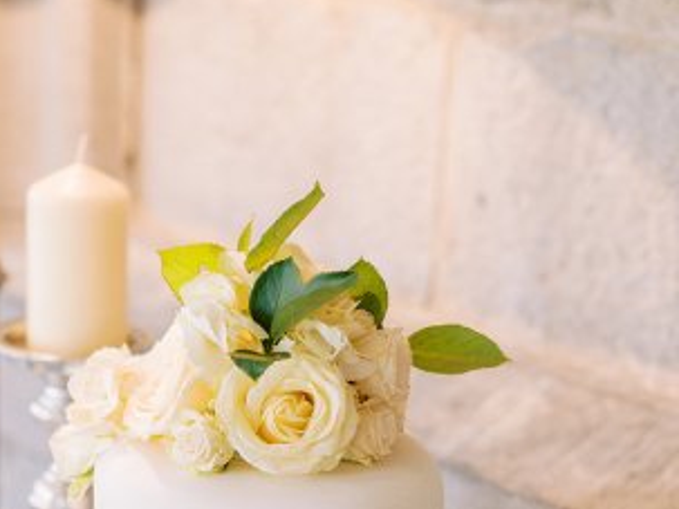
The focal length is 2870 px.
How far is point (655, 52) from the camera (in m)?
1.592
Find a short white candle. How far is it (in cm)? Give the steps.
Location: (77, 263)
Endpoints: (75, 359), (79, 160)
Size in the image = sqrt((79 - 75)^2 + (359 - 160)^2) = 199 px
True size ≈ 11.0 cm
Depth = focal length * true size / size in the image = 2870 * 11.0 / 199 = 158.6 cm
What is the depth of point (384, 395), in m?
1.305
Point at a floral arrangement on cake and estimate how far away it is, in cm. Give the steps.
Location: (263, 364)
Endpoints: (70, 404), (491, 341)
Size in the image = sqrt((491 - 70)^2 + (404 - 341)^2) = 426 px
True size ≈ 19.0 cm
Depth = focal length * true size / size in the image = 2870 * 19.0 / 426 = 128.0 cm
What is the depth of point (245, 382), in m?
1.267
